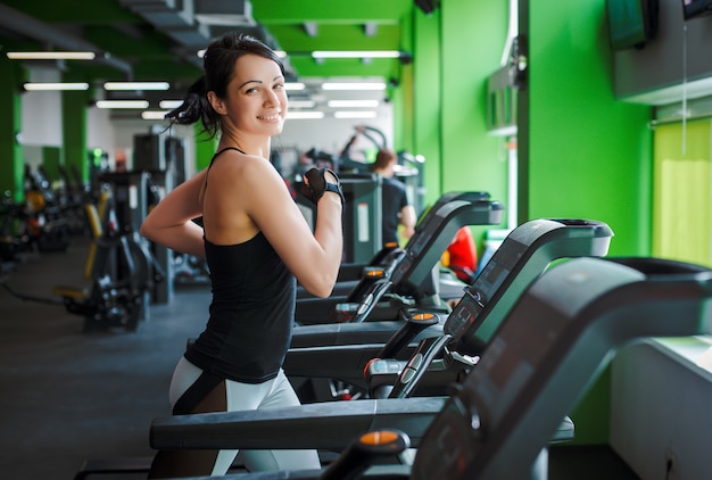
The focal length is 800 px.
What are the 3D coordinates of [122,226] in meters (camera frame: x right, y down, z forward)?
(-2.25, -0.13, 7.73)

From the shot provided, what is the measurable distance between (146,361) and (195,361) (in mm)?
4268

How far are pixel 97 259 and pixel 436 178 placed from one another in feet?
14.0

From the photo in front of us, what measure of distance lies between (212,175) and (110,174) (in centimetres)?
633

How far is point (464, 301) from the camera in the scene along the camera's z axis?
2232 mm

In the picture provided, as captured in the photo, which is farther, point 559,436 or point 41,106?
point 41,106

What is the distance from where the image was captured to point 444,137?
775 centimetres

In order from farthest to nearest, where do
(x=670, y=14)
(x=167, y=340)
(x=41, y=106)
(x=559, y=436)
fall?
1. (x=41, y=106)
2. (x=167, y=340)
3. (x=670, y=14)
4. (x=559, y=436)

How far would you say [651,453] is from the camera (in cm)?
330

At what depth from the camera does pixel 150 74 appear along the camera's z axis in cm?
1747

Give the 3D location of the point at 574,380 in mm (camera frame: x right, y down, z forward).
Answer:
(274, 175, 1002)

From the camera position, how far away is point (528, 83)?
388cm

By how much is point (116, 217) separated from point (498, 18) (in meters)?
4.14

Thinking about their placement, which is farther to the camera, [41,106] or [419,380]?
[41,106]

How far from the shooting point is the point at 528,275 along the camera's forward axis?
1933 mm

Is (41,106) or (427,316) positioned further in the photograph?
(41,106)

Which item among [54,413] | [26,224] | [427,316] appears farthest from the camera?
[26,224]

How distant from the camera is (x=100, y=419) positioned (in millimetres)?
4559

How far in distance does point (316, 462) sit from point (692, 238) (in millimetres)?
2355

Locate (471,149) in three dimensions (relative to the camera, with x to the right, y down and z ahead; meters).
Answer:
(1.13, -0.88, 7.82)

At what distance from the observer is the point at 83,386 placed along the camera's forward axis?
530 cm

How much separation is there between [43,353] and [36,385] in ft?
3.37

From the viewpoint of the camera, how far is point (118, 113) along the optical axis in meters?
25.8
